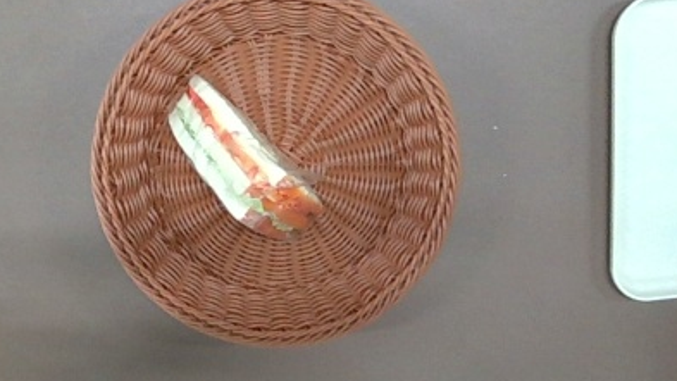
Which is more compact in actual size, the sandwich or the round wicker basket at (381, 262)?
the sandwich
Is the round wicker basket at (381, 262) positioned on the right or on the left of the sandwich, as seen in the image?
right
Moving the sandwich toward the round wicker basket at (381, 262): up or down, as seen in the picture?
down
